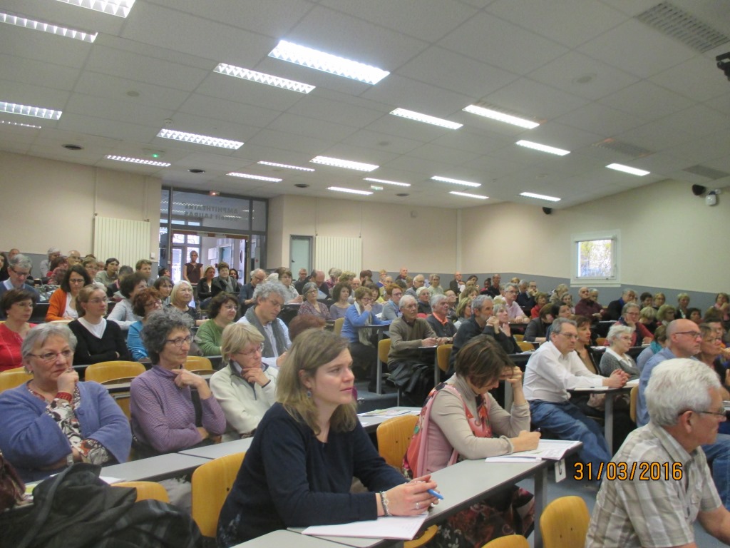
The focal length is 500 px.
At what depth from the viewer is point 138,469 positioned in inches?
73.2

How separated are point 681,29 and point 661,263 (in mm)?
7053

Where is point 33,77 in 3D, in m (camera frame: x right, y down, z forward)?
(-3.55, -2.10, 5.32)

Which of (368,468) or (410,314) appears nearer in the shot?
(368,468)

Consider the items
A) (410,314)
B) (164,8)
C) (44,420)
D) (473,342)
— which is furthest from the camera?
(410,314)

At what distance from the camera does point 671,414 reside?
1.47 m

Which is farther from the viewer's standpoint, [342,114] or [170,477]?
[342,114]

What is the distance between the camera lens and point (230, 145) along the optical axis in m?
7.86

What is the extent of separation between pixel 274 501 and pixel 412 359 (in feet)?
11.7

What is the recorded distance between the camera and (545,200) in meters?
11.3

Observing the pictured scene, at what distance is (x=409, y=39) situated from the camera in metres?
4.38

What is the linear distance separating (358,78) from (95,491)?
4.87m

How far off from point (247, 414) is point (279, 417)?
1.07 m

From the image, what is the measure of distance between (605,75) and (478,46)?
58.9 inches

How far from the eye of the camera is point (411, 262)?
13.8 m

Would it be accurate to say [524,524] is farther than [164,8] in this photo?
No

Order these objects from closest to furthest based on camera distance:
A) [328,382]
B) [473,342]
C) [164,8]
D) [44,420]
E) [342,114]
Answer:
[328,382]
[44,420]
[473,342]
[164,8]
[342,114]

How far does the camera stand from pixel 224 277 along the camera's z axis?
8102mm

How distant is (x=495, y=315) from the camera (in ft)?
15.4

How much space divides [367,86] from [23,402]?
4502mm

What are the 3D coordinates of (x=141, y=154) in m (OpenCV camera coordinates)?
(-3.80, -2.03, 8.45)

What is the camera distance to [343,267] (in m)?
12.6

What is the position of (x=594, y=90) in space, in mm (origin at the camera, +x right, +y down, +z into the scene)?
(2468, -1970, 5328)
